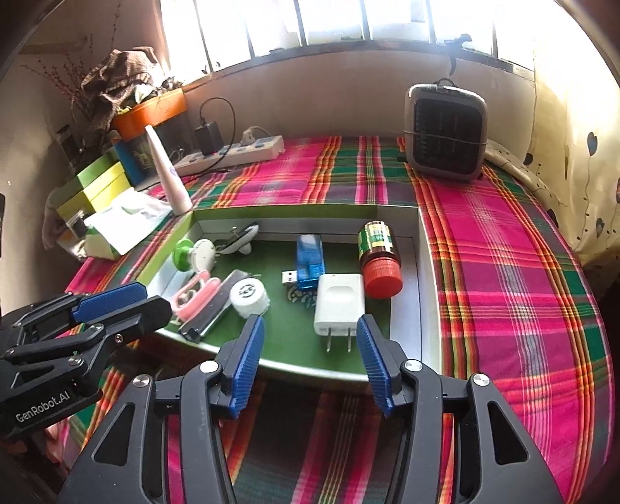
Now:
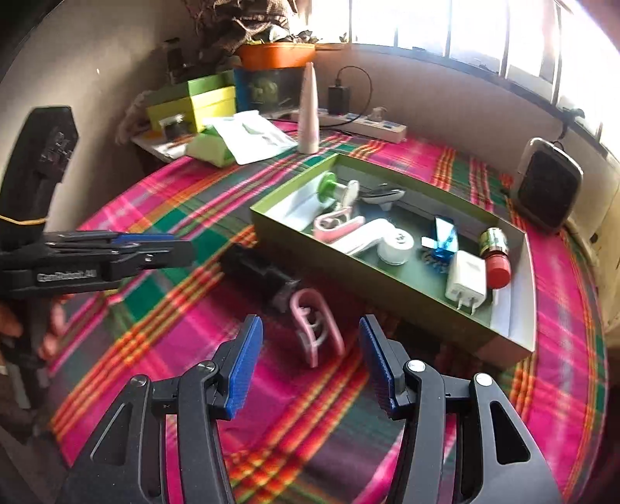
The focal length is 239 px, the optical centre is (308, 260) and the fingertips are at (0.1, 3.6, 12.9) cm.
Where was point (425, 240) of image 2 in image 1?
[285, 275]
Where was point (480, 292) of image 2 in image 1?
[352, 320]
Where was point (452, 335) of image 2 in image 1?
[327, 384]
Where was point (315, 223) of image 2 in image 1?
[173, 304]
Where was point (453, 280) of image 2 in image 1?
[316, 318]
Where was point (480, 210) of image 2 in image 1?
[351, 206]
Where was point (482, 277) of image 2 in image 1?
[356, 298]
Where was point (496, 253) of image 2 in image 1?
[373, 258]
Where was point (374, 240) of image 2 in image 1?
[229, 300]
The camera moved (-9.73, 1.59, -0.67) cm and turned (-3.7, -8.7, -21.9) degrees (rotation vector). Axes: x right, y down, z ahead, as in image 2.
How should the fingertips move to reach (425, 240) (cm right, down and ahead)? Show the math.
Same point in image 1: (285, 275)
Lens distortion: too large to triangulate
Estimated depth: about 20.0 cm
Right of the camera: about 10.7 cm
Down from the camera: about -1.8 cm
From the fingertips = (right, down, depth) - fingertips = (10.7, -1.8, 20.0) - (0.1, 3.6, 12.9) = (10.6, -5.4, 7.1) cm
Is that point where the fingertips would close? no
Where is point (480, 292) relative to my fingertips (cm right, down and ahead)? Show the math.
Same point in image 1: (352, 320)
Lens distortion: too large to triangulate
Estimated depth: about 14.7 cm
Right of the camera: about 13.1 cm
Down from the camera: about 2.4 cm
From the fingertips = (right, down, depth) - fingertips = (13.1, 2.4, 14.7) - (0.1, 3.6, 12.9) = (13.0, -1.2, 1.8) cm
Is that point where the fingertips would close? no
